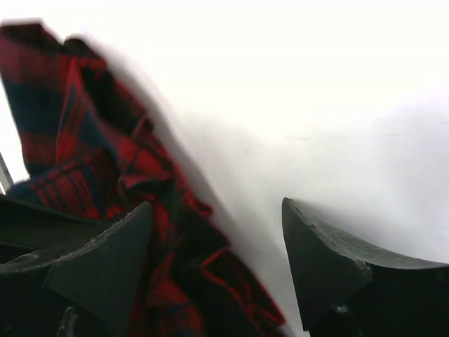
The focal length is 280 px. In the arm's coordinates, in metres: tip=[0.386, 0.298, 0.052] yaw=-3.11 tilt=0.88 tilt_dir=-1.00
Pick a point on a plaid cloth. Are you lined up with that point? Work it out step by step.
Plaid cloth: at (85, 154)
Spot straight below the gripper: (231, 198)
Gap right in the picture ≈ -0.075 m
Gap up in the picture ≈ 0.026 m
Picture right, in the arm's axes = (cos(yaw), sin(yaw)) = (cos(-3.11), sin(-3.11)) = (-1.000, -0.032)
Picture up, in the arm's axes = (-sin(yaw), cos(yaw)) = (0.032, -1.000)
Move = gap right * picture right + gap up * picture up = -0.075 * (-1.000, -0.032) + 0.026 * (0.032, -1.000) = (0.076, -0.024) m
Goal = tip + move = (0.386, 0.298) + (0.076, -0.024) = (0.462, 0.274) m
Length of the move = sqrt(0.076^2 + (-0.024)^2) = 0.080 m
Lined up (within 0.02 m)? 0.080 >= 0.02, so no
